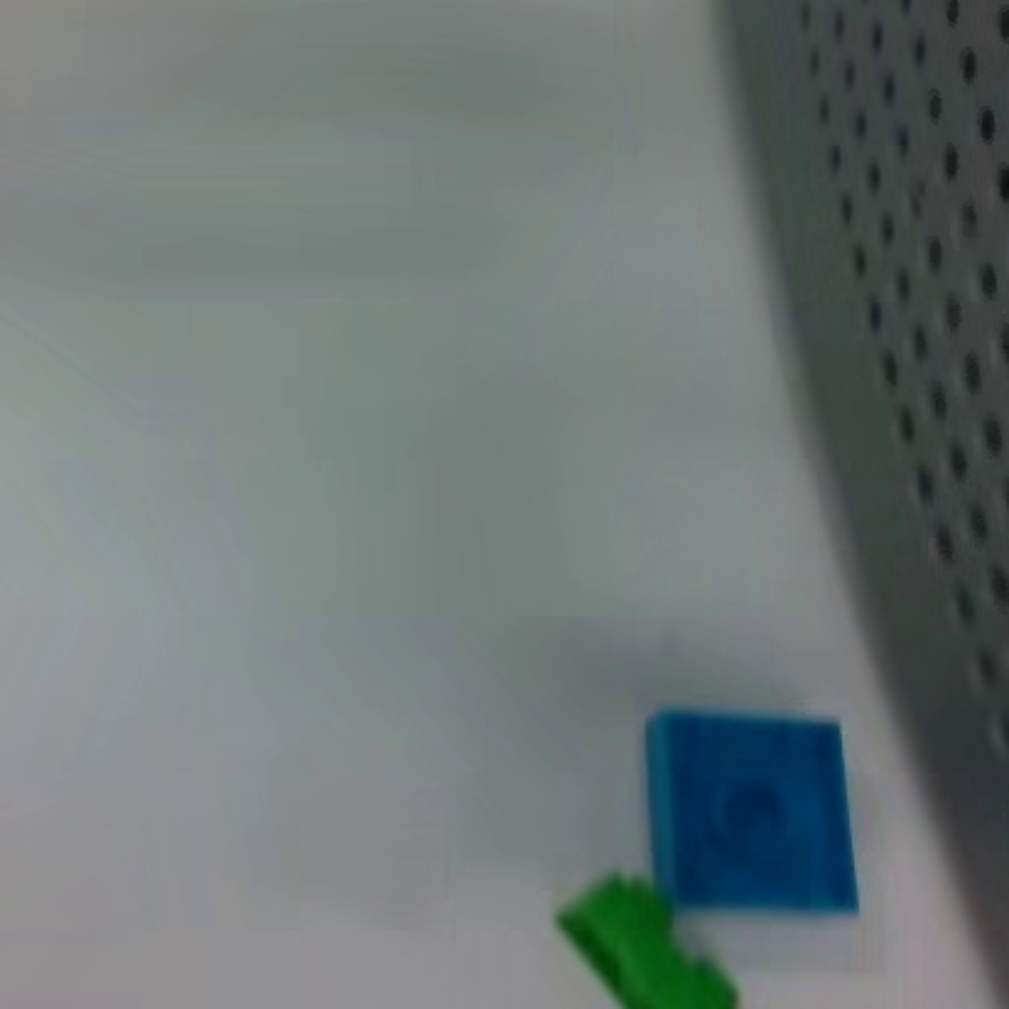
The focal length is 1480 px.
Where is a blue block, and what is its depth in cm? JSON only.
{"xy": [749, 811], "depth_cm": 25.3}
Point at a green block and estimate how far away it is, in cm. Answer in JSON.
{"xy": [619, 924], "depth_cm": 23.7}
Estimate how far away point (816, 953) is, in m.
0.255
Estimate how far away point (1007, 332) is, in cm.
22.5
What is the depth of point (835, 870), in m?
0.251
